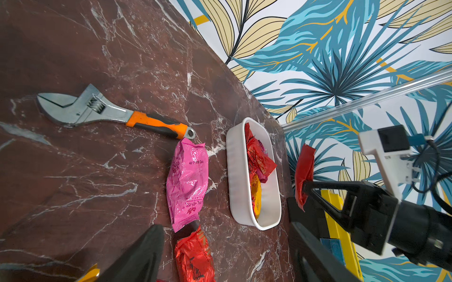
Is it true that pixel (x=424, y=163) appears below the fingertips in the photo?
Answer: no
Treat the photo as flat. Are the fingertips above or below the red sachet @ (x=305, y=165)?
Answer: below
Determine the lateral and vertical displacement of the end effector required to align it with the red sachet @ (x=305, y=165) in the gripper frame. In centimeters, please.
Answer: right by 14.2 centimeters; down by 7.6 centimeters
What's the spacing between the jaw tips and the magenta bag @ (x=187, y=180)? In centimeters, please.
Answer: 15.9 centimeters
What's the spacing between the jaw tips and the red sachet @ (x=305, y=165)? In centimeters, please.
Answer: 23.3 centimeters
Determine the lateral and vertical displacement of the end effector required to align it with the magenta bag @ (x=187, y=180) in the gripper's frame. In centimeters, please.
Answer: left by 5.8 centimeters; down by 7.3 centimeters
